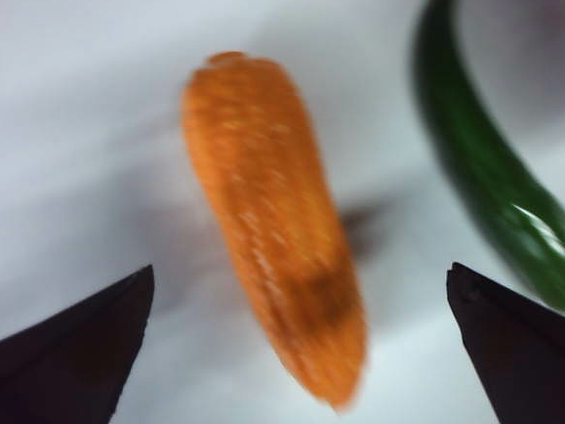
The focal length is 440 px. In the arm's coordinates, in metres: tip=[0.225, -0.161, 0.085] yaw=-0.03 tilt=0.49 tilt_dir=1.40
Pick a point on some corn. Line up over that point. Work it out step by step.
Corn: pixel (276, 220)
Spot straight below the gripper: (299, 276)
Error right in the image ≈ -0.008 m
Error up in the image ≈ 0.018 m
Image right, in the arm's axes = (cos(yaw), sin(yaw)) = (cos(-0.03), sin(-0.03)) = (1.000, -0.030)
Image up, in the arm's axes = (-sin(yaw), cos(yaw)) = (0.030, 1.000)
Move = error right * image right + error up * image up = -0.008 * (1.000, -0.030) + 0.018 * (0.030, 1.000) = (-0.007, 0.018) m
New position = tip + move = (0.225, -0.161) + (-0.007, 0.018) = (0.218, -0.143) m
Length of the move = sqrt((-0.007)^2 + 0.018^2) = 0.019 m
Already lined up (within 0.02 m)? 0.019 < 0.02, so yes
